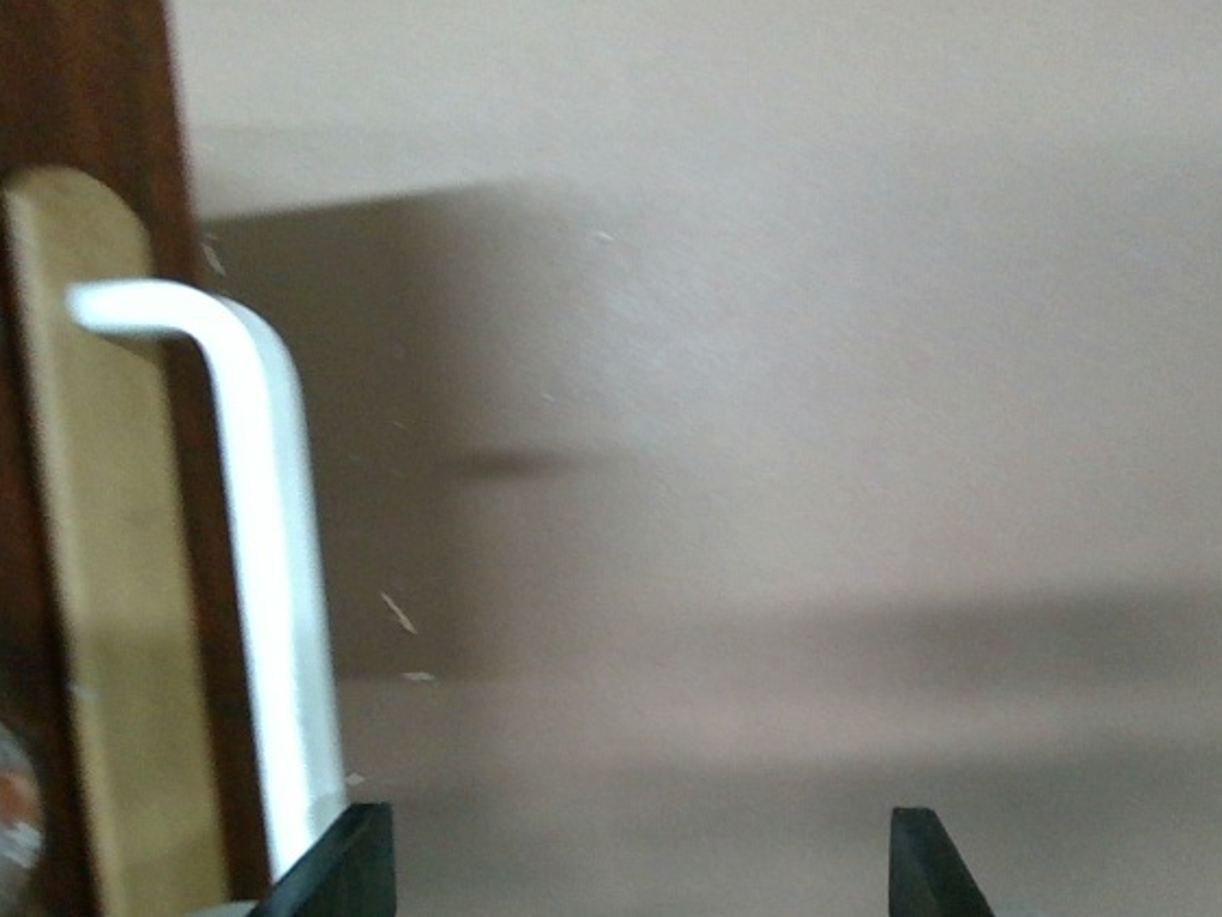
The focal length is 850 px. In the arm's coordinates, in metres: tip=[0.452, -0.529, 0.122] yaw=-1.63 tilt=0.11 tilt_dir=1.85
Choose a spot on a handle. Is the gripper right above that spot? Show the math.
Handle: pixel (269, 567)
Spot straight below the gripper: (705, 641)
Offset right in the image: about -0.075 m
Offset up in the image: about 0.051 m
Image right, in the arm's axes = (cos(yaw), sin(yaw)) = (cos(-1.63), sin(-1.63)) = (-0.059, -0.998)
Image up, in the arm's axes = (-sin(yaw), cos(yaw)) = (0.998, -0.059)
Move = offset right * image right + offset up * image up = -0.075 * (-0.059, -0.998) + 0.051 * (0.998, -0.059) = (0.055, 0.072) m
New position = tip + move = (0.452, -0.529) + (0.055, 0.072) = (0.507, -0.457) m
Length of the move = sqrt(0.055^2 + 0.072^2) = 0.091 m
Lined up (within 0.02 m)? 0.091 >= 0.02, so no
